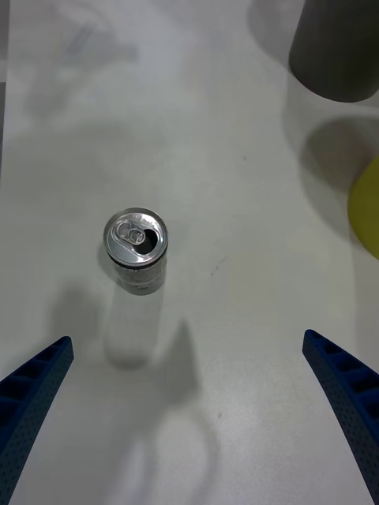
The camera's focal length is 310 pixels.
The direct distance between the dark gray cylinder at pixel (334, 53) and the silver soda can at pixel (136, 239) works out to 39.2 cm.
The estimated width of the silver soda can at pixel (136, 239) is 4.6 cm.
